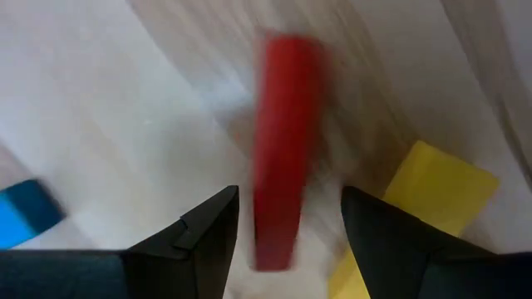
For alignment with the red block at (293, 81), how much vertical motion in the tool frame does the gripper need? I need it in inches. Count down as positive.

-1.8

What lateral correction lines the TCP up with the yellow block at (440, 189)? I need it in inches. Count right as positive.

1.8

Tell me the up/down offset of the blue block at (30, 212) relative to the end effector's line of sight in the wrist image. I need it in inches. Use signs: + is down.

0.3

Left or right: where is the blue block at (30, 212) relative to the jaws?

left

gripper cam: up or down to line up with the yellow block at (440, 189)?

up

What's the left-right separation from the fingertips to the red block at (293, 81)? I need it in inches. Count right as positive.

-0.1

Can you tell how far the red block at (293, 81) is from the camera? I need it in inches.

3.4

